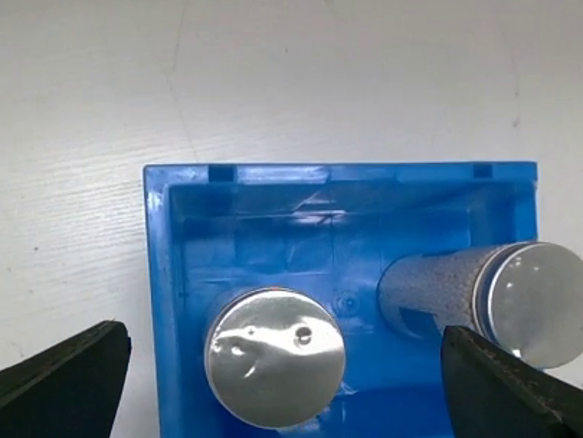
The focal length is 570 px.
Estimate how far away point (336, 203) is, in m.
0.357
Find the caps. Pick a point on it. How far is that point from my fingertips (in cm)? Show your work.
Where the fingertips would meet: at (281, 337), depth ≈ 14.9 cm
Caps: at (275, 356), depth ≈ 23.2 cm
Ahead = object depth - fingertip depth = 23.2 - 14.9 = 8.3 cm
Right of the fingertips ≈ -0.5 cm
Down from the fingertips ≈ 1.7 cm
Distance = sqrt(ahead^2 + right^2 + down^2) = sqrt(8.3^2 + (-0.5)^2 + 1.7^2) = 8.5 cm
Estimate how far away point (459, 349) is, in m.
0.131
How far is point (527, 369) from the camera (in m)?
0.107
